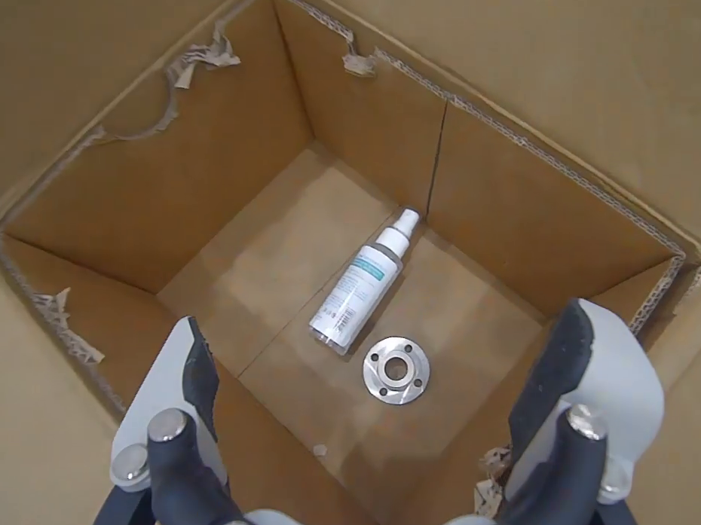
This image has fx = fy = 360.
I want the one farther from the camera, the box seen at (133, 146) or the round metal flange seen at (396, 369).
The round metal flange.

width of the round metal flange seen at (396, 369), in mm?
57 mm.

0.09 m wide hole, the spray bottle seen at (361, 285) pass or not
Yes.

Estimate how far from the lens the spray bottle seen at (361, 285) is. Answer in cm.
29.1 cm.

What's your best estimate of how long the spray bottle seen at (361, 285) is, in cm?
13.7 cm.

